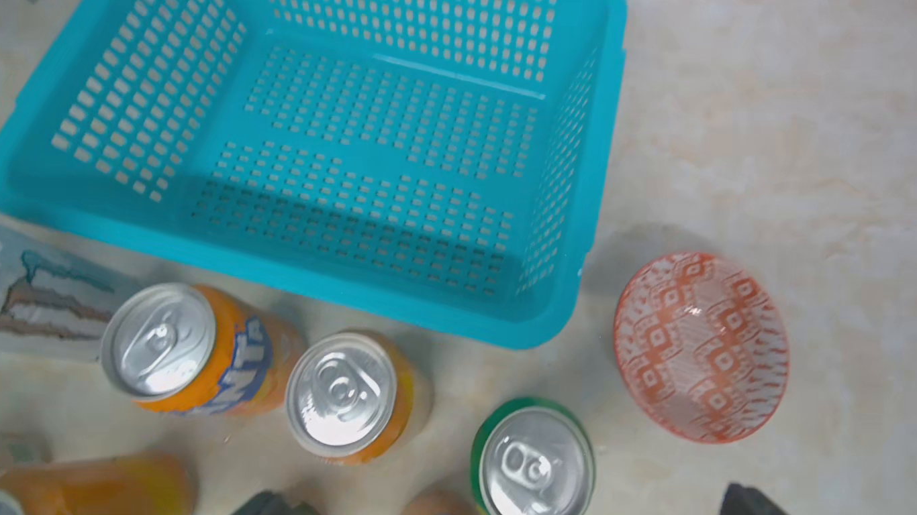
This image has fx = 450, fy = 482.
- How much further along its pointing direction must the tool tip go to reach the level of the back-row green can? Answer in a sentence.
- Ignoring sideways offset, the back-row green can is ahead of the fingertips along the gripper's axis by 0.085 m.
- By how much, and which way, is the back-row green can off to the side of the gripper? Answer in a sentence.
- For the fingers to line up with the back-row green can, the hand should shift 0.010 m to the right.
